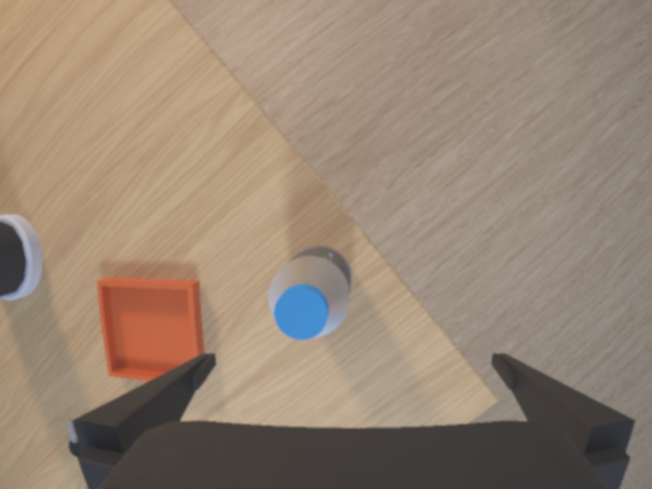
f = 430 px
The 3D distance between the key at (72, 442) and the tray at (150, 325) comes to 7.9 inches.
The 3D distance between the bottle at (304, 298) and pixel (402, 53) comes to 41.7 inches.
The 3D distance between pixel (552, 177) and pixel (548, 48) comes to 15.7 inches.
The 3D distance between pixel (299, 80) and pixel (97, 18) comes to 32.5 inches.
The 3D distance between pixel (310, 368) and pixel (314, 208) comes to 5.5 inches.
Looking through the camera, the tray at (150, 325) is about 14.7 inches away.
